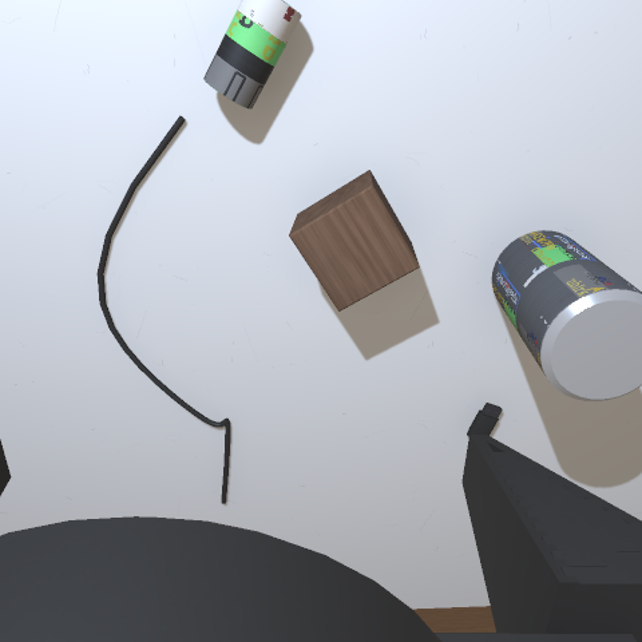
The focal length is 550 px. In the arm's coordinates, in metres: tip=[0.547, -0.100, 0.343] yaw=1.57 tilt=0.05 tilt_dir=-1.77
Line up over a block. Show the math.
Block: pixel (353, 241)
Where the gripper would land: (315, 198)
Gap right in the image ≈ 0.027 m
Gap up in the image ≈ -0.013 m
Image right, in the arm's axes = (cos(yaw), sin(yaw)) = (cos(1.57), sin(1.57)) = (0.001, 1.000)
Image up, in the arm's axes = (-sin(yaw), cos(yaw)) = (-1.000, 0.001)
Move = gap right × image right + gap up × image up = 0.027 × (0.001, 1.000) + (-0.013) × (-1.000, 0.001) = (0.013, 0.027) m
Target = tip + move = (0.547, -0.100) + (0.013, 0.027) = (0.560, -0.073) m
Length of the move = √(0.013² + 0.027²) = 0.030 m
Lined up to begin with (within 0.02 m)? 0.030 ≥ 0.02, so no
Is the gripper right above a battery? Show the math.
Battery: pixel (252, 50)
Where the gripper would land: (315, 198)
Gap right in the image ≈ -0.036 m
Gap up in the image ≈ 0.090 m
Image right, in the arm's axes = (cos(yaw), sin(yaw)) = (cos(1.57), sin(1.57)) = (0.001, 1.000)
Image up, in the arm's axes = (-sin(yaw), cos(yaw)) = (-1.000, 0.001)
Move = gap right × image right + gap up × image up = -0.036 × (0.001, 1.000) + 0.090 × (-1.000, 0.001) = (-0.090, -0.036) m
Target = tip + move = (0.547, -0.100) + (-0.090, -0.036) = (0.457, -0.136) m
Length of the move = √((-0.090)² + (-0.036)²) = 0.097 m
Lined up (within 0.02 m)? 0.097 ≥ 0.02, so no
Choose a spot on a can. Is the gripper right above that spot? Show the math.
Can: pixel (579, 317)
Where the gripper would land: (315, 198)
Gap right in the image ≈ 0.142 m
Gap up in the image ≈ -0.029 m
Image right, in the arm's axes = (cos(yaw), sin(yaw)) = (cos(1.57), sin(1.57)) = (0.001, 1.000)
Image up, in the arm's axes = (-sin(yaw), cos(yaw)) = (-1.000, 0.001)
Move = gap right × image right + gap up × image up = 0.142 × (0.001, 1.000) + (-0.029) × (-1.000, 0.001) = (0.029, 0.142) m
Target = tip + move = (0.547, -0.100) + (0.029, 0.142) = (0.576, 0.042) m
Length of the move = √(0.029² + 0.142²) = 0.145 m
Lined up (within 0.02 m)? 0.145 ≥ 0.02, so no
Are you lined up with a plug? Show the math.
Plug: pixel (484, 420)
Where the gripper would land: (315, 198)
Gap right in the image ≈ 0.138 m
Gap up in the image ≈ -0.170 m
Image right, in the arm's axes = (cos(yaw), sin(yaw)) = (cos(1.57), sin(1.57)) = (0.001, 1.000)
Image up, in the arm's axes = (-sin(yaw), cos(yaw)) = (-1.000, 0.001)
Move = gap right × image right + gap up × image up = 0.138 × (0.001, 1.000) + (-0.170) × (-1.000, 0.001) = (0.170, 0.138) m
Target = tip + move = (0.547, -0.100) + (0.170, 0.138) = (0.717, 0.038) m
Length of the move = √(0.170² + 0.138²) = 0.219 m
Lined up (within 0.02 m)? 0.219 ≥ 0.02, so no
